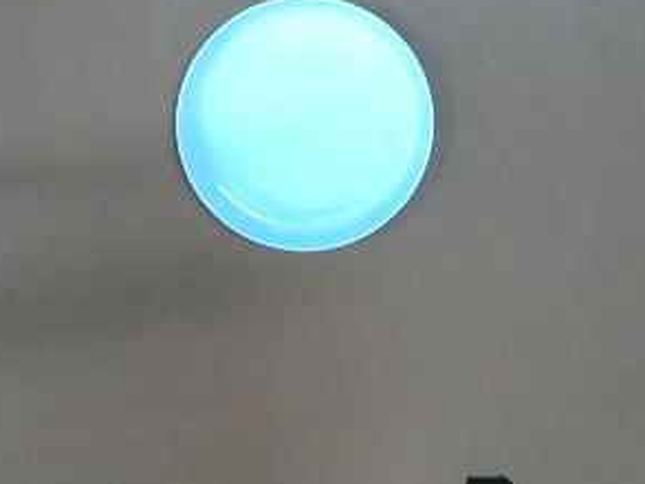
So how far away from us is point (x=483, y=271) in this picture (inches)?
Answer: 25.7
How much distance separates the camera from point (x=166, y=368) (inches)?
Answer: 26.4
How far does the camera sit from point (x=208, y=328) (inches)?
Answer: 26.1
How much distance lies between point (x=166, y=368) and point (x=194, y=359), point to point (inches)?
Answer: 0.9
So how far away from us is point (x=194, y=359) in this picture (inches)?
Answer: 26.3
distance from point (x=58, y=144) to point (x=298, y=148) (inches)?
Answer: 7.0
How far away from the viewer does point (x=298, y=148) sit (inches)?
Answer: 24.6
